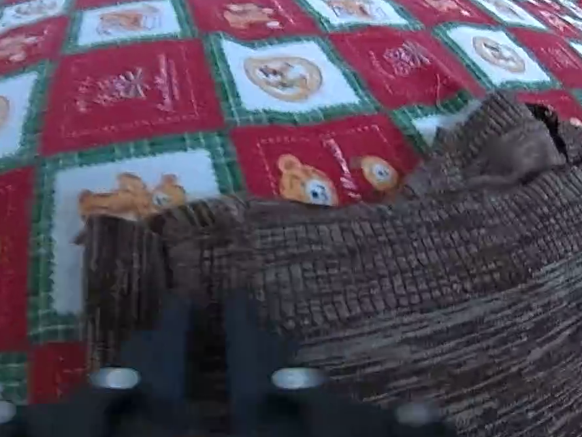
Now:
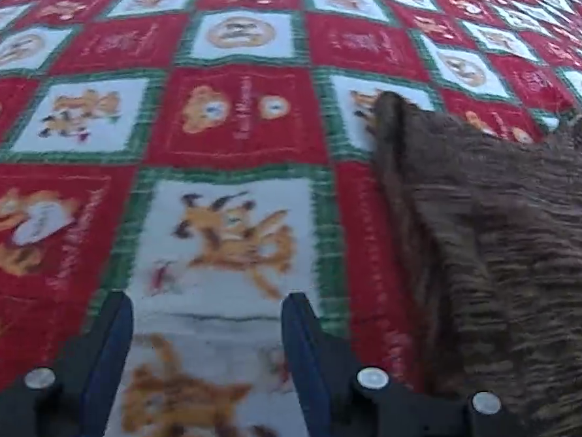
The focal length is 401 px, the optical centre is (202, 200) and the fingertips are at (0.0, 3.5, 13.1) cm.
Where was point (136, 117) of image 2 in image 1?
out of view
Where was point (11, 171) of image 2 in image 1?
out of view
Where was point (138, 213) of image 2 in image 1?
out of view
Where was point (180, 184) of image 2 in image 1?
out of view
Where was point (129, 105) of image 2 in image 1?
out of view
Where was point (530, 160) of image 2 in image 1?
[394, 239]
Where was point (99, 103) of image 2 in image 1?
out of view
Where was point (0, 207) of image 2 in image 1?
out of view
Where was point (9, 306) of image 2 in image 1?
out of view
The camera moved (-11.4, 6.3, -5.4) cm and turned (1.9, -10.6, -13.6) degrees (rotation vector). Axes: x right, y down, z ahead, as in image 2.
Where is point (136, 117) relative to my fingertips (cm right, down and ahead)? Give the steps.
Match in image 1: out of view, so can't triangulate
Depth: about 23.0 cm
Right of the camera: about -3.9 cm
Down from the camera: about -4.9 cm
Offset = (right, down, depth) - fingertips = (-3.9, -4.9, 23.0) - (0.0, 3.5, 13.1) = (-3.9, -8.4, 9.9) cm
Between the fingers? no
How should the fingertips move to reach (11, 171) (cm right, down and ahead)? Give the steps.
Match in image 1: out of view, so can't triangulate
Depth: about 20.3 cm
Right of the camera: about -10.6 cm
Down from the camera: about -1.6 cm
Offset = (right, down, depth) - fingertips = (-10.6, -1.6, 20.3) - (0.0, 3.5, 13.1) = (-10.6, -5.1, 7.2) cm
Between the fingers? no
